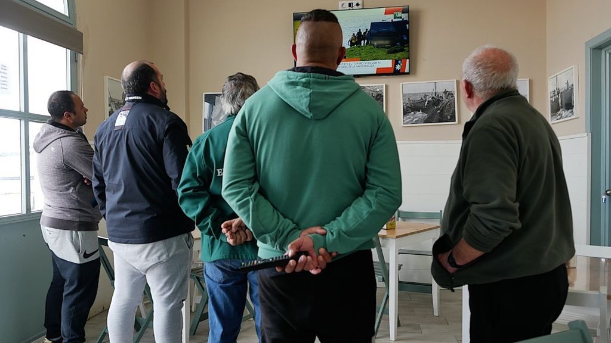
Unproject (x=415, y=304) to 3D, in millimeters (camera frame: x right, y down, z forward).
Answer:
(1004, 1217, 4242)

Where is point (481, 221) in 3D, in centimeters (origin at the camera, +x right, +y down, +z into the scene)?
(54, 15, 144)

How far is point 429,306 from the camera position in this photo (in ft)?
13.7

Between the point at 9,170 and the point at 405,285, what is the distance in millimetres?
3090

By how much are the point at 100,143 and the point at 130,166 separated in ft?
0.81

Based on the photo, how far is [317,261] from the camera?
1300 mm

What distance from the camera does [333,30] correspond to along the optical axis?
1.39m

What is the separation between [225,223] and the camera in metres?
1.84

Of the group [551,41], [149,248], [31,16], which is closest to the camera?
[149,248]

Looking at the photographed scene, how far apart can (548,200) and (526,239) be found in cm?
14

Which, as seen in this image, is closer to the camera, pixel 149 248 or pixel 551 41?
pixel 149 248

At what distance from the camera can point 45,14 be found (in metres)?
3.36

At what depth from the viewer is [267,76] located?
16.8ft

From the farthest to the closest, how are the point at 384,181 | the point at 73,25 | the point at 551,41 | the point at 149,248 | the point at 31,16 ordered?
1. the point at 551,41
2. the point at 73,25
3. the point at 31,16
4. the point at 149,248
5. the point at 384,181

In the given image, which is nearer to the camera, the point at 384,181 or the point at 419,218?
the point at 384,181

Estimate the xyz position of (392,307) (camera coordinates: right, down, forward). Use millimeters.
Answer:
(627, 984, 3357)

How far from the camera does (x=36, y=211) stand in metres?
3.36

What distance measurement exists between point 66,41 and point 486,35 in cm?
385

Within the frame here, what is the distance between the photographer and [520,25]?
4.64 meters

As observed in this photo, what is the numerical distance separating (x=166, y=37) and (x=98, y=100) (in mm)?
1422

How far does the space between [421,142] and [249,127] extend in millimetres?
3676

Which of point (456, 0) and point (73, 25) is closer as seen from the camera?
point (73, 25)

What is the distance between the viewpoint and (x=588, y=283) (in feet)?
6.89
